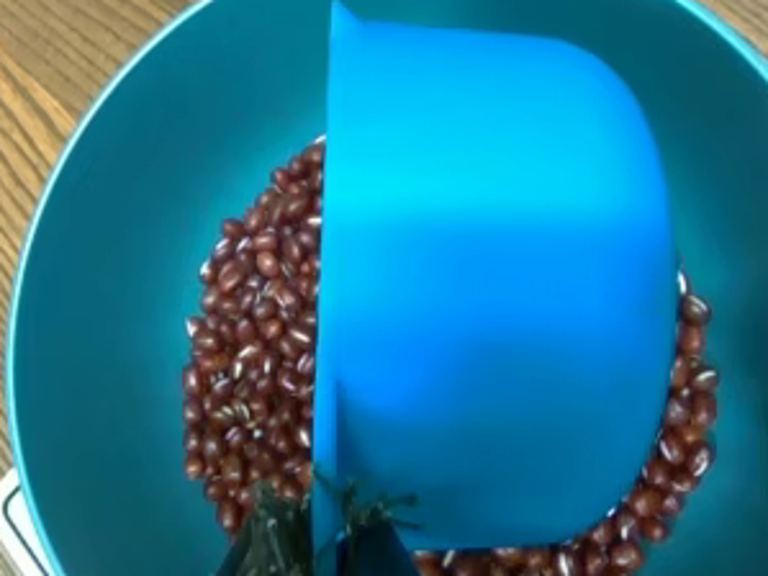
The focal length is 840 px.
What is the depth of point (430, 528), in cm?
10.6
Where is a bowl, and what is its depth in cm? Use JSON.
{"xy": [206, 111], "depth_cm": 20.9}
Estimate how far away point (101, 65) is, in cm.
31.0
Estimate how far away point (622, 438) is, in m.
0.11
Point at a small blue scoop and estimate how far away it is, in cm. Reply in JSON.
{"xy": [497, 299], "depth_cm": 10.0}
